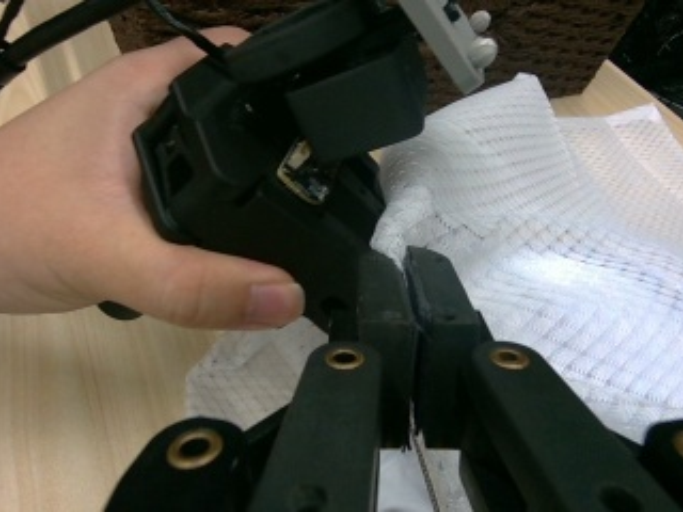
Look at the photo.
Q1. What's the range from the camera to the spot at <26, 26> in inches? Digits only.
A1. 14.8

Q2. Between the spot at <641, 148> and the spot at <229, 261>, which is at greater depth?
A2. spot at <641, 148>

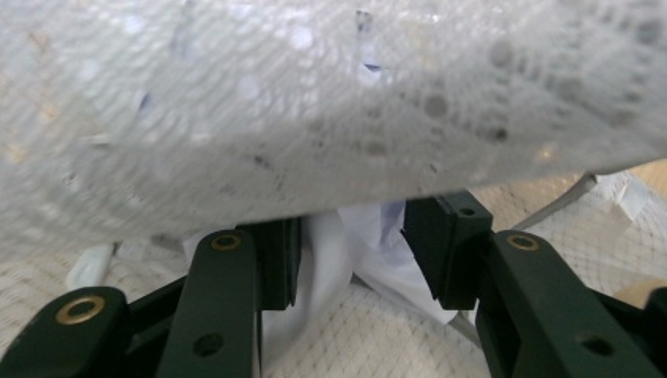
Q3. What's the range from the camera to the spot at <529, 235> in inches? Digits only.
A3. 3.0

Q4. Between the spot at <406, 271> and the spot at <121, 276>, which is at greater depth?
A4. spot at <406, 271>

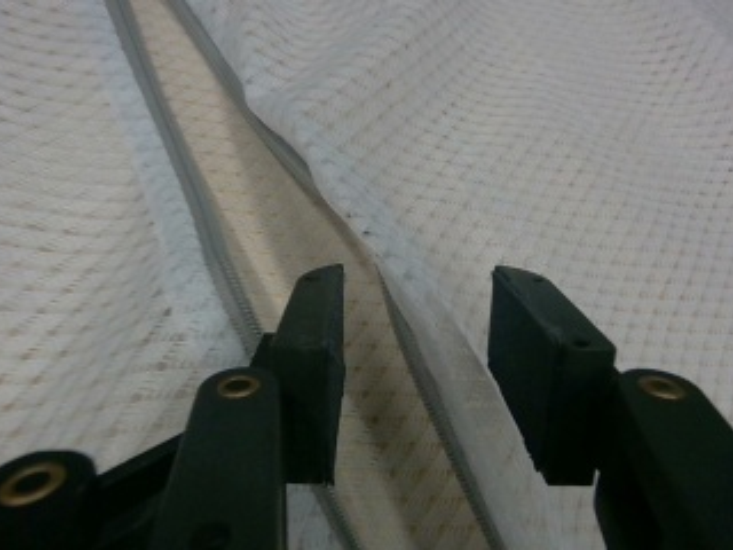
Q5. What's the range from the camera to the spot at <580, 127> in inches? Digits only.
A5. 7.2

Q6. Between the spot at <76, 331> and the spot at <569, 150>, which is at greater depth?
A6. spot at <569, 150>

